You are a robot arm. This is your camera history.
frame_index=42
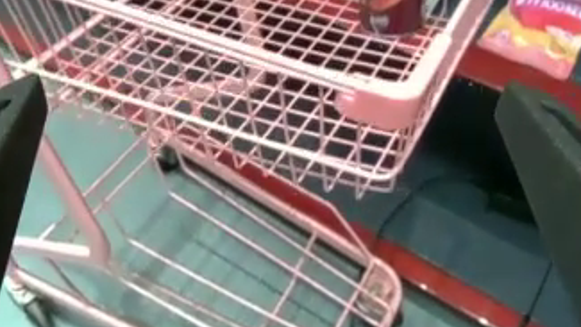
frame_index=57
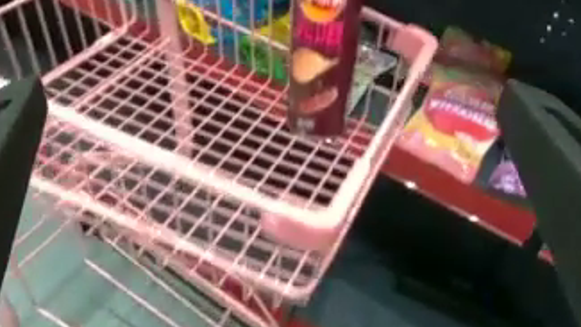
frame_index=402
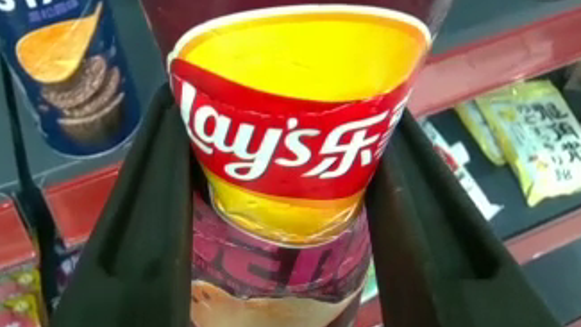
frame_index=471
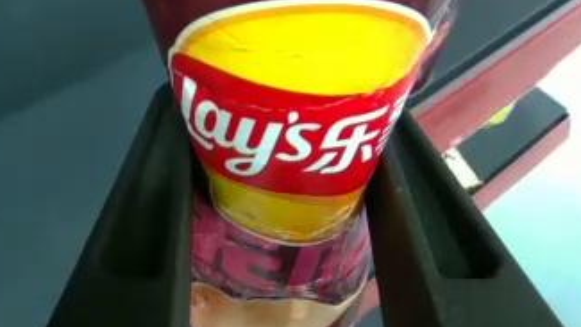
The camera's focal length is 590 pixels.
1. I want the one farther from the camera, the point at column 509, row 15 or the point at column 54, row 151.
The point at column 509, row 15.
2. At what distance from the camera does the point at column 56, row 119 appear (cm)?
About 33.4cm.
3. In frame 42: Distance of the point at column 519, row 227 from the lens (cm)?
About 106.2cm.
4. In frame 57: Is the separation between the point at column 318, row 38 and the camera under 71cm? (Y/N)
Y.
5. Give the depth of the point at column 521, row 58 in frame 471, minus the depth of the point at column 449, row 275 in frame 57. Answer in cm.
-73.8cm.
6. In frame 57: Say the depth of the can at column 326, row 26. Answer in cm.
About 54.2cm.
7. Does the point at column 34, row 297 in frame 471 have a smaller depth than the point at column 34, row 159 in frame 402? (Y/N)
Y.
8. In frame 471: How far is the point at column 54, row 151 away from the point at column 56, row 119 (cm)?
About 2.3cm.
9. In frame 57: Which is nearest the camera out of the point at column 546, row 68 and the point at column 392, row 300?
The point at column 546, row 68.
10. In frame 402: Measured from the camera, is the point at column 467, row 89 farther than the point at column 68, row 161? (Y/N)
Y.
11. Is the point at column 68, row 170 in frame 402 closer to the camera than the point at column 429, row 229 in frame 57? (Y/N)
Y.
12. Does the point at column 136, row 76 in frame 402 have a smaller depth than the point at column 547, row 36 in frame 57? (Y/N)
Y.
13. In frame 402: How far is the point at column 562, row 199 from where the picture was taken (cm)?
About 82.8cm.
